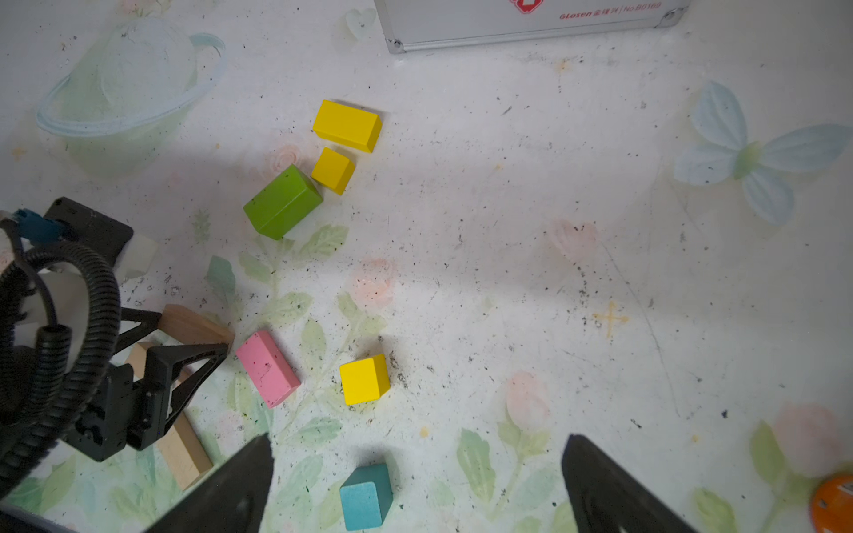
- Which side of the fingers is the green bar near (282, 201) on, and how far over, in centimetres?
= left: 11.9
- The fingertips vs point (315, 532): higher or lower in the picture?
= higher
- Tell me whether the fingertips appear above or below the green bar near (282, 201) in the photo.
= below
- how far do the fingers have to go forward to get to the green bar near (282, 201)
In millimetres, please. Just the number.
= 209
